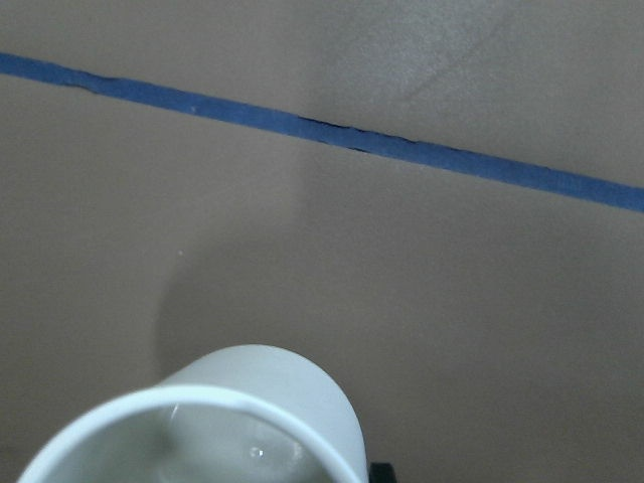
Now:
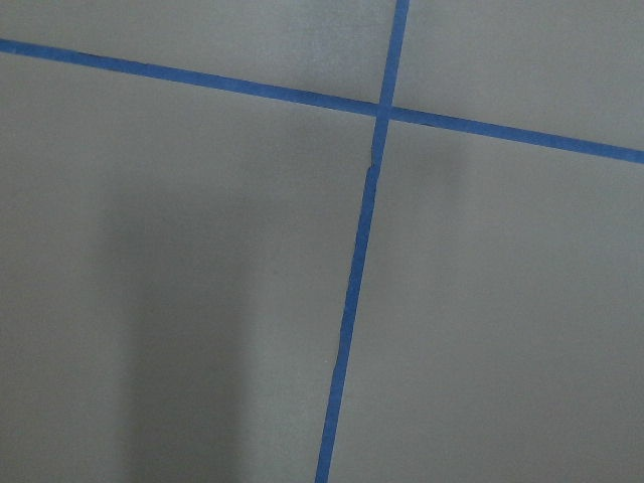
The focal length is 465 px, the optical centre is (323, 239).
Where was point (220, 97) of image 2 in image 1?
[552, 206]
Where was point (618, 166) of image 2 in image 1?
out of view
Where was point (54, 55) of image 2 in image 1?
[262, 121]
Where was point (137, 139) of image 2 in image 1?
[395, 274]
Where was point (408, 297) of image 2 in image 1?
out of view
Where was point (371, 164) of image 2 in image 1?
out of view
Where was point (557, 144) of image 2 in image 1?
out of view
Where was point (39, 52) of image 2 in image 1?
[237, 115]
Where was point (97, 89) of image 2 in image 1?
[330, 181]
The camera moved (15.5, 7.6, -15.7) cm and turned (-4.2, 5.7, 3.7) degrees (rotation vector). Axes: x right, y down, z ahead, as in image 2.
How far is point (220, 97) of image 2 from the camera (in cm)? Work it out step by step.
Match in image 1: (552, 206)
Lens distortion: small
Without the rotation = (552, 206) rotated by (4.2, -5.7, -3.7) degrees = (495, 161)
Shift in x = 495 - 220 = 275 px
Pixels from centre = 495 - 323 = 172 px
Depth = (focal length * move right - pixels from centre * move ahead) / shift = (465 * 15.5 - 172 * (-15.7)) / 275 = (7207.5 - (-2700.4)) / 275 = 9907.9 / 275 = 36.0 cm
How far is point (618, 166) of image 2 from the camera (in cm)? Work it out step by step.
Match in image 1: out of view, so can't triangulate
Depth ~ 37.3 cm
